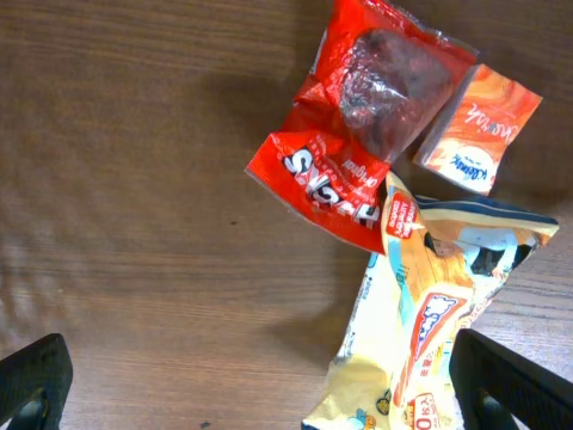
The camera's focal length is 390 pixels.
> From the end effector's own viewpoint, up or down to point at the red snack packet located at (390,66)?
Up
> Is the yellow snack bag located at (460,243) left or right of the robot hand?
Right
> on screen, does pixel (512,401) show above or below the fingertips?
Below
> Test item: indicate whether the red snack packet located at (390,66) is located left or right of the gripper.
Right
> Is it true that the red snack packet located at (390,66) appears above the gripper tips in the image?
Yes
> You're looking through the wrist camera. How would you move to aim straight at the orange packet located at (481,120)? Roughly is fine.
145 millimeters right, then 17 millimeters up
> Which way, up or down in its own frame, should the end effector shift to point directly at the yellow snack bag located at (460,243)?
Down
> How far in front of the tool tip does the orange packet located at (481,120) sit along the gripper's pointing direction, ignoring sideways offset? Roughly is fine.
187 millimeters
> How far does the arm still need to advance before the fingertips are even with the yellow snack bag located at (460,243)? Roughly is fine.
138 millimeters
